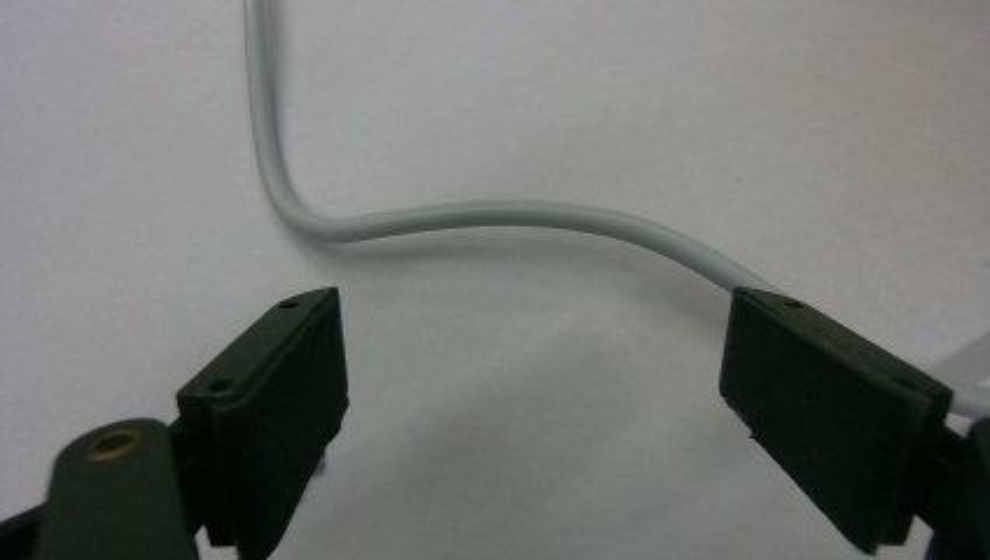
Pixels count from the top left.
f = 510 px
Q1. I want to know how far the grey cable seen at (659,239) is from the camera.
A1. approx. 148 mm

